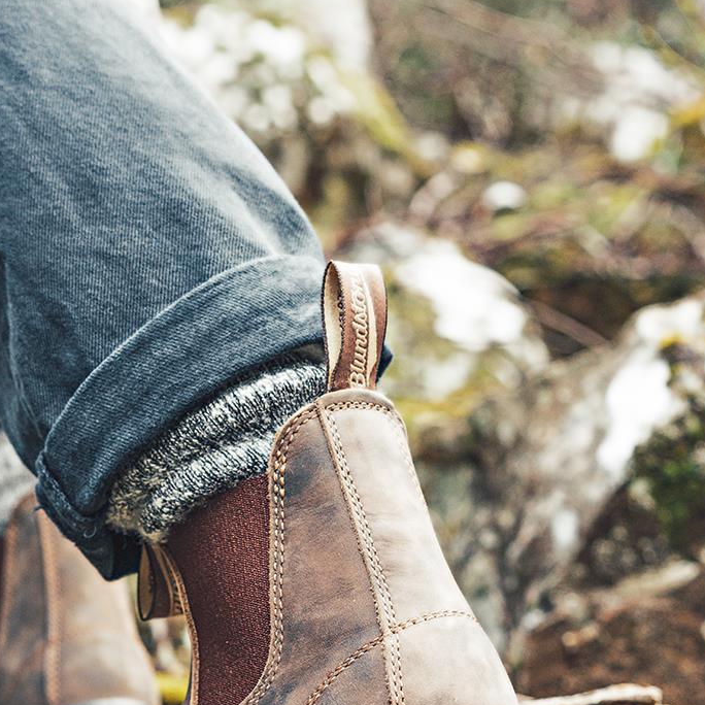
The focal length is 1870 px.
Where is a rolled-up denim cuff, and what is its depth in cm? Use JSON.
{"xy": [169, 389], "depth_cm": 80.4}
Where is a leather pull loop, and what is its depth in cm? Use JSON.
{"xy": [353, 324], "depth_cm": 82.1}
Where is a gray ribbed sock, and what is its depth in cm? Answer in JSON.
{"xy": [212, 447], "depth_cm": 82.7}
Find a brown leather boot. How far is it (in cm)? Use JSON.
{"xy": [300, 702], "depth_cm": 82.7}
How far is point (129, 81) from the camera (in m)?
0.838
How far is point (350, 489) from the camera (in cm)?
82.9
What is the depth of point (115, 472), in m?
0.820
